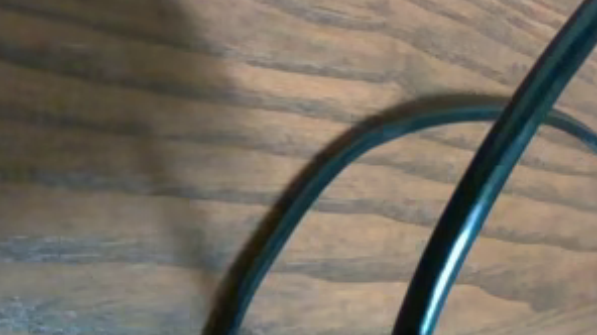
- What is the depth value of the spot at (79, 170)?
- About 12.1 centimetres.
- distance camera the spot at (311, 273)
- About 15.3 centimetres.
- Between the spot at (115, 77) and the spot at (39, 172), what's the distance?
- About 2.1 centimetres.
